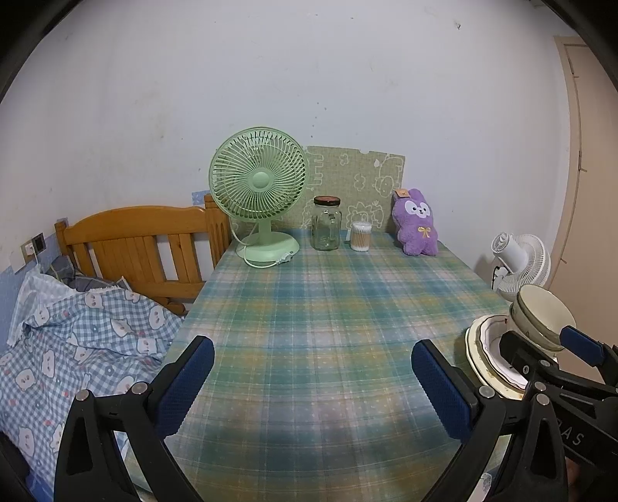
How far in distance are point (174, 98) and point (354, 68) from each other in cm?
57.7

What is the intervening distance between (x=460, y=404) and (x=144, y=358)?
69.8 centimetres

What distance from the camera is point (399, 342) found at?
35.7cm

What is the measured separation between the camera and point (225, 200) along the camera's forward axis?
1.572 feet

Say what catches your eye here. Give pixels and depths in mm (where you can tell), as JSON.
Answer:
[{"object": "wooden bedhead", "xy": [143, 243], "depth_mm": 724}, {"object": "bowls", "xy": [541, 317]}]

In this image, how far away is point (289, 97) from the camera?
22.41 inches

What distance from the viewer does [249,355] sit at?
0.33 meters

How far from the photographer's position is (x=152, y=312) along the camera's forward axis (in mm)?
718

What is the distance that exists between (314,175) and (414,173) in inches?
13.19

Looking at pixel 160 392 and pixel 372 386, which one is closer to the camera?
pixel 160 392

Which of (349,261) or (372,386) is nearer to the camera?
(372,386)

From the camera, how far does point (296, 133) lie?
62.6 cm

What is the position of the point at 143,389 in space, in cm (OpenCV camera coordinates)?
(-5.9, 4.2, 6.0)

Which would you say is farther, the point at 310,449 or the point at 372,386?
the point at 372,386

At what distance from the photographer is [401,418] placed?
237mm

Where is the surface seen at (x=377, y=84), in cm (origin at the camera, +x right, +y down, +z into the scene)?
(20.3, -57.5, 55.0)

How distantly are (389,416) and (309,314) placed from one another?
22.6 centimetres

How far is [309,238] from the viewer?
0.74 m
